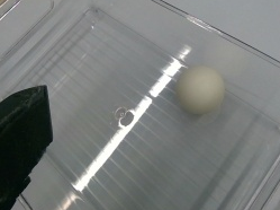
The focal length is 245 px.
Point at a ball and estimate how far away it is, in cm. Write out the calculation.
Position in the image: (202, 90)
Opposite edges: (200, 66), (200, 114)
Apparent span = 114 - 66 = 48 px
True span ≈ 4.1 cm
Distance = focal length · true span / apparent span = 245 · 4.1 / 48 = 20.9 cm
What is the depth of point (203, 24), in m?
0.27
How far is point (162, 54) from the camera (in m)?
0.26
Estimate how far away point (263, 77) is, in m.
0.23
